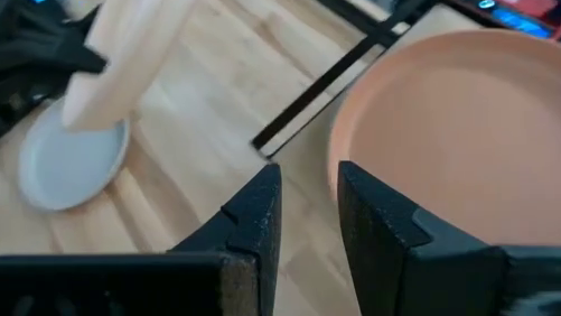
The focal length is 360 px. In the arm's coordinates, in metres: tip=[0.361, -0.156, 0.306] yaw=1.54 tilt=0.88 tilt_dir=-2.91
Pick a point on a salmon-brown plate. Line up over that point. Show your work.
Salmon-brown plate: pixel (470, 127)
Spot straight below the gripper: (376, 267)
Gap right in the picture ≈ 0.087 m
Gap up in the picture ≈ 0.081 m
Picture right, in the arm's axes = (cos(yaw), sin(yaw)) = (cos(1.54), sin(1.54)) = (0.031, 1.000)
Picture up, in the arm's axes = (-sin(yaw), cos(yaw)) = (-1.000, 0.031)
Move = gap right × picture right + gap up × picture up = 0.087 × (0.031, 1.000) + 0.081 × (-1.000, 0.031) = (-0.078, 0.090) m
Target = tip + move = (0.361, -0.156) + (-0.078, 0.090) = (0.283, -0.066) m
Distance to move = √((-0.078)² + 0.090²) = 0.119 m
Lined up already (within 0.02 m)? 0.119 ≥ 0.02, so no
